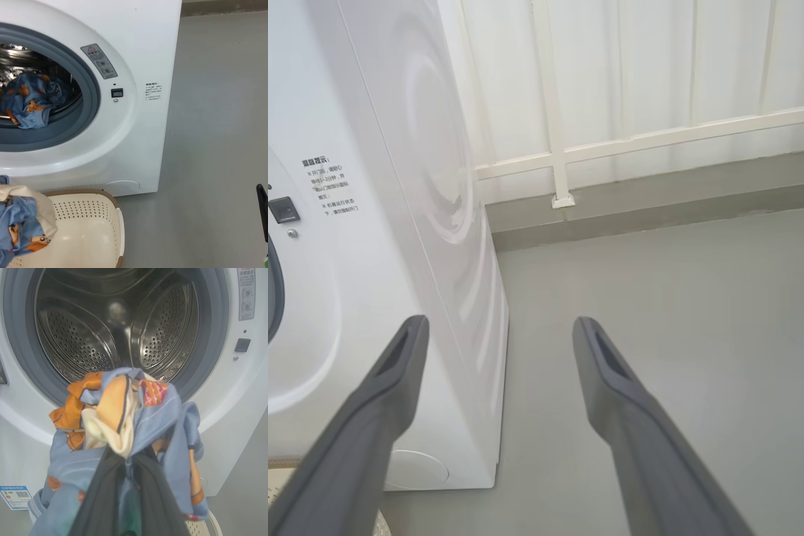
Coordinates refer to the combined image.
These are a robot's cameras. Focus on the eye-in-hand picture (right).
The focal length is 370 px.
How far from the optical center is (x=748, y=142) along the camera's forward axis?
1371 mm

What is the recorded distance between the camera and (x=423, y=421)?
1.406 ft

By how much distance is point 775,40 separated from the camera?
1146mm

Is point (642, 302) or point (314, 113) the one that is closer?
point (314, 113)

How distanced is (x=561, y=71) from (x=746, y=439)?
1097mm

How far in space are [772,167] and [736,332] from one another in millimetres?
786

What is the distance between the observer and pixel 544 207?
4.336ft

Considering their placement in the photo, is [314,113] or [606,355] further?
[314,113]

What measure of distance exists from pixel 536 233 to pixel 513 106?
1.383 feet

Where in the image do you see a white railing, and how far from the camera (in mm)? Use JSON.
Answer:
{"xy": [687, 134], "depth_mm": 1248}

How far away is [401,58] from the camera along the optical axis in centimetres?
38.6

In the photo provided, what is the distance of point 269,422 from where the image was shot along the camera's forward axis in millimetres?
425

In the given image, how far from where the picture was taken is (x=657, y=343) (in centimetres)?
77.4

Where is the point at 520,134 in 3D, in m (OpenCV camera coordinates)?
(-0.062, -0.452, 1.267)

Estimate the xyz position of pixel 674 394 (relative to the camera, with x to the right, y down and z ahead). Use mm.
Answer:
(239, 222, 658)

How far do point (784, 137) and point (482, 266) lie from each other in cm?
125.4

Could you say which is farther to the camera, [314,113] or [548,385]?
[548,385]

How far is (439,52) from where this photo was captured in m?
0.570
